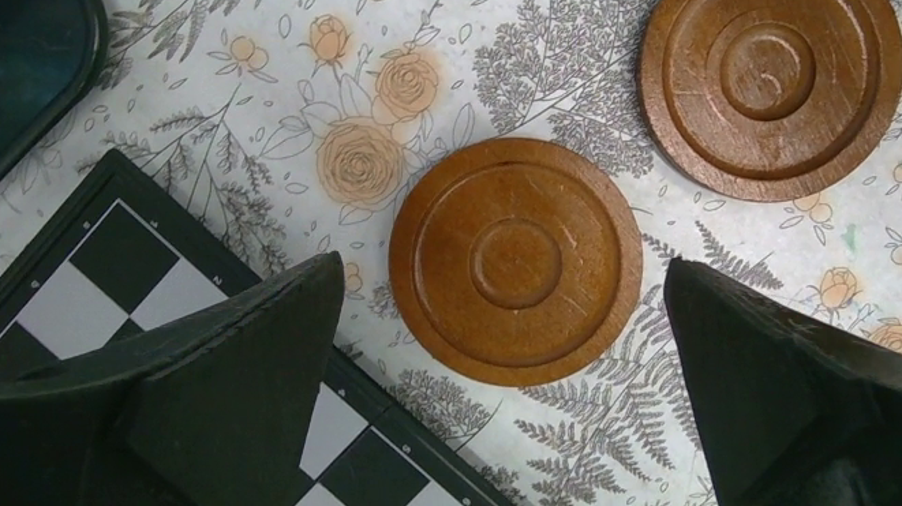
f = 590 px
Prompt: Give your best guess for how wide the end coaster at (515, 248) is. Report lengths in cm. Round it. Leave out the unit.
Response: 11

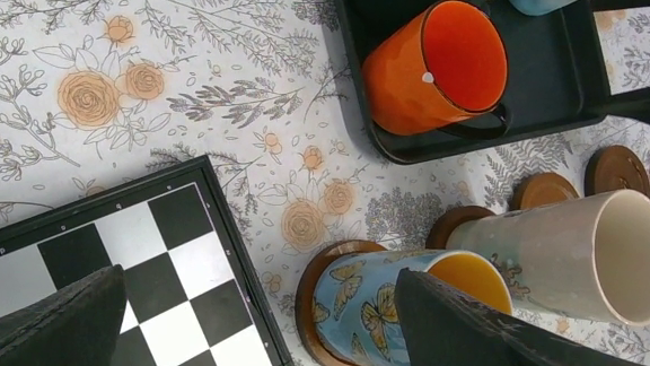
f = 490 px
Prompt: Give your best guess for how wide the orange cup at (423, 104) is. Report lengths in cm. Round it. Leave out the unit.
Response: 11

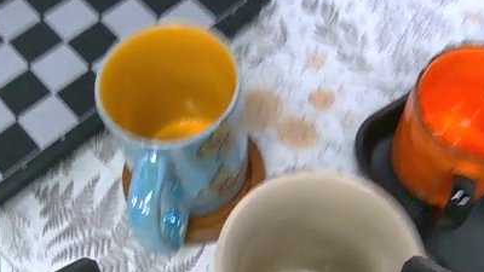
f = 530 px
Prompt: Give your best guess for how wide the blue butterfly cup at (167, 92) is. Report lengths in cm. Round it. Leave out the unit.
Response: 7

